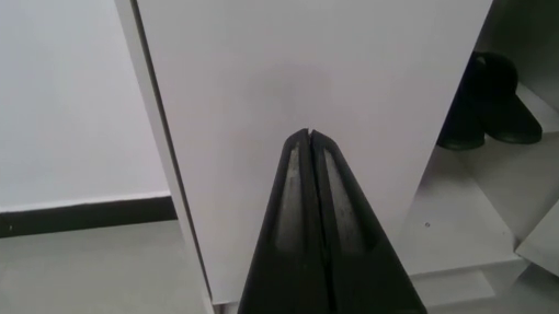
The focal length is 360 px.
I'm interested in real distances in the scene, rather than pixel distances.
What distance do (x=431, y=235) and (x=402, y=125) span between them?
1.289 ft

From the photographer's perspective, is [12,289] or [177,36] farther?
[12,289]

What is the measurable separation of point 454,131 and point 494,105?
0.352 ft

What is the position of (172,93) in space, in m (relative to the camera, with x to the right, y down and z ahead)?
(-0.083, -0.050, 0.278)

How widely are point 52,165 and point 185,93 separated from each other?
1.904ft

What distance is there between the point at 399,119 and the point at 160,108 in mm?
217

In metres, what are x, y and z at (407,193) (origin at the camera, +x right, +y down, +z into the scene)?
(0.151, 0.043, 0.423)

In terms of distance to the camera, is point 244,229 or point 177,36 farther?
point 244,229

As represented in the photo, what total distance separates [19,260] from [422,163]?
852 mm

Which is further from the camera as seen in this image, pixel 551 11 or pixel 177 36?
pixel 551 11

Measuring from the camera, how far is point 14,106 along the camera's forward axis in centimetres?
61.6

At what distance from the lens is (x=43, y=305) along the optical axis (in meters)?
0.711

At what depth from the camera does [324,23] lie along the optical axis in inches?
10.35

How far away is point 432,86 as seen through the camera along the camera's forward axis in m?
0.321

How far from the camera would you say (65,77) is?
23.26 inches

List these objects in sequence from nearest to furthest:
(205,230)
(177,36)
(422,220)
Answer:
(177,36) < (205,230) < (422,220)

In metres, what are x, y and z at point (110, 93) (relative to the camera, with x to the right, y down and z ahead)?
(-0.297, -0.112, 0.624)

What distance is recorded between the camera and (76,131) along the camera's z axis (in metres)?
0.666

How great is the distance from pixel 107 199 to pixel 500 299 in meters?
0.869

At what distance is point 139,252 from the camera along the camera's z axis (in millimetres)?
792

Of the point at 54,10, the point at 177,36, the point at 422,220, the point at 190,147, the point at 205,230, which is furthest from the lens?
the point at 422,220

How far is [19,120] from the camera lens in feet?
2.083

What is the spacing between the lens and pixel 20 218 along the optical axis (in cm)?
78.1
